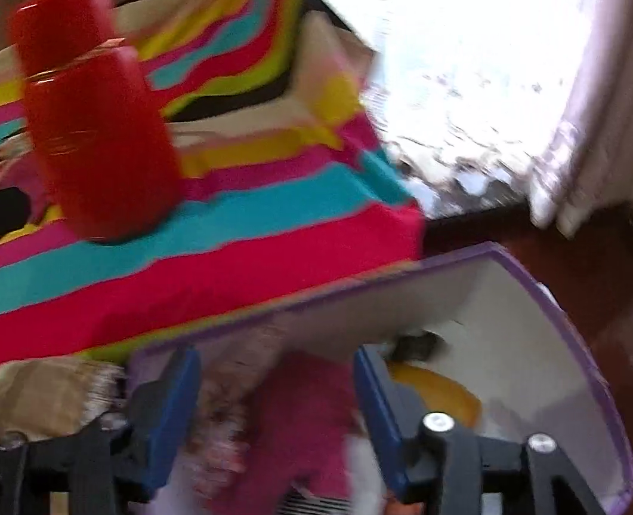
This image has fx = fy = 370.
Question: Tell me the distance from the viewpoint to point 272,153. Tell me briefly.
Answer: 387 mm, roughly.

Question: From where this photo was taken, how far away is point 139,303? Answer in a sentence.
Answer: I'd say 263 mm.

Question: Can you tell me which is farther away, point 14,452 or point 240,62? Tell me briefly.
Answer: point 240,62

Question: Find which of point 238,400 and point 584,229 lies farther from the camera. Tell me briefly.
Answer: Looks like point 584,229.

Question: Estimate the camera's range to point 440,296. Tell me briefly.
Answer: About 316 mm.

